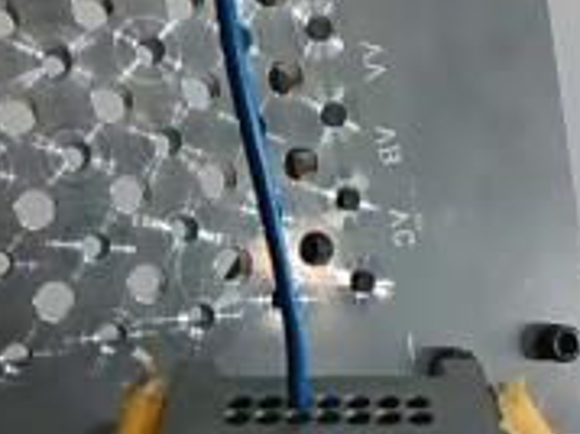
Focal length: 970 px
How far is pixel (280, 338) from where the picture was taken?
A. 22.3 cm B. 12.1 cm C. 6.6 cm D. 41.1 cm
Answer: A. 22.3 cm
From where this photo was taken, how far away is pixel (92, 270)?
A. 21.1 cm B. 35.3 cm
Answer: A. 21.1 cm
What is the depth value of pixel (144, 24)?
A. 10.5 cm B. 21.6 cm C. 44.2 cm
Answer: B. 21.6 cm
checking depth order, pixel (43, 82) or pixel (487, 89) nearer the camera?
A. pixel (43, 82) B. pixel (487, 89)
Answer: A. pixel (43, 82)
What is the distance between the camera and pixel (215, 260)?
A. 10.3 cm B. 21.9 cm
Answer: B. 21.9 cm
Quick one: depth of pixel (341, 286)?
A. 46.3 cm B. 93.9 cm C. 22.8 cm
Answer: C. 22.8 cm
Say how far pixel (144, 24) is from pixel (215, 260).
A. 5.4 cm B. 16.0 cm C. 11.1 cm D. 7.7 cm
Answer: A. 5.4 cm
